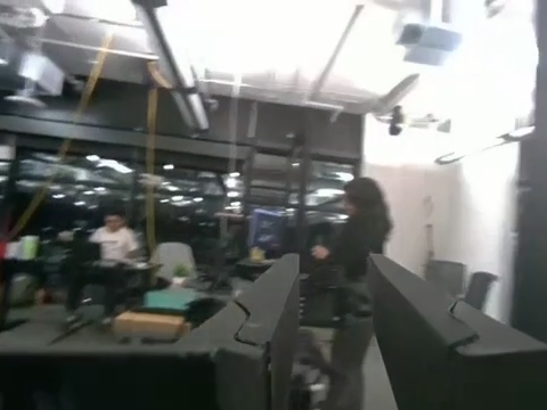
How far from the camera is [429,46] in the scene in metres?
2.925

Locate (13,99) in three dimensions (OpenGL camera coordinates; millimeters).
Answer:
(-2967, 1205, -4437)

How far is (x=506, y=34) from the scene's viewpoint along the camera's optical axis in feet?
9.606

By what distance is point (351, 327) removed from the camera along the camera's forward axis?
1.659 meters

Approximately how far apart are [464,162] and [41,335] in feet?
15.538

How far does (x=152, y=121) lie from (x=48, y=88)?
116.0 cm

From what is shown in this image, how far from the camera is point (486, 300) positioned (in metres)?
2.125

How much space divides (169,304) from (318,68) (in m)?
3.026

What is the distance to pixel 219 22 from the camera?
329.5cm

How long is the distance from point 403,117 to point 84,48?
11.940 feet

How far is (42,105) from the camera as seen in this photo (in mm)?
4546

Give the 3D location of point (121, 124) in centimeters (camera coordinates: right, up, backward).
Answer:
(-180.9, 96.0, -456.1)

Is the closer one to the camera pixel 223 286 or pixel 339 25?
pixel 223 286

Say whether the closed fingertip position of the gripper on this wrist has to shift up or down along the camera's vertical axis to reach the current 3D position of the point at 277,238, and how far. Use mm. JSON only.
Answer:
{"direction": "down", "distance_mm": 283}

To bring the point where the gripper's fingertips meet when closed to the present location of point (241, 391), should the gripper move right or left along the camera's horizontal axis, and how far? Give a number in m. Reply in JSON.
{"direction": "left", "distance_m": 0.022}

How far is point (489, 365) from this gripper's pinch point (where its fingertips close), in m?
0.061

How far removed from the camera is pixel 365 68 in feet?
12.623

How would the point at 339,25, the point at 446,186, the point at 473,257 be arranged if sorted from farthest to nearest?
the point at 446,186 → the point at 473,257 → the point at 339,25

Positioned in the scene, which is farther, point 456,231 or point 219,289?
point 456,231

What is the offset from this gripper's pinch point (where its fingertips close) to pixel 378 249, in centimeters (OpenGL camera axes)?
(48.9, -19.6, -163.0)

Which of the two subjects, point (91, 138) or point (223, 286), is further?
point (91, 138)

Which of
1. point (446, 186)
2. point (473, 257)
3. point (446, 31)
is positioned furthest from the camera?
point (446, 186)

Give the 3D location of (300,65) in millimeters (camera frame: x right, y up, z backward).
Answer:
(286, 1461, -3862)

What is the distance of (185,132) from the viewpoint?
4571 mm

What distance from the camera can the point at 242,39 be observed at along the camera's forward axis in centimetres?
351.0

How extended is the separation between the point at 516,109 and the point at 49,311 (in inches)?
209.26

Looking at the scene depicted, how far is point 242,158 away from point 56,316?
270.5 centimetres
